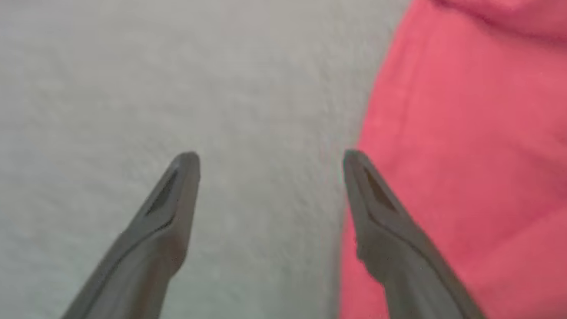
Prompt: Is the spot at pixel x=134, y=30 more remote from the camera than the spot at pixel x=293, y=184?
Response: yes

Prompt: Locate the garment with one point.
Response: x=508, y=147

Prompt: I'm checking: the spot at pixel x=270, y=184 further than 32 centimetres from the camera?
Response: no

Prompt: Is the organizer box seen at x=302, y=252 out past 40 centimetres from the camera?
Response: No organizer box in view, so I can't say.

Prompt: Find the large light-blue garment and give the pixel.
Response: I can't tell, because I don't see any large light-blue garment.

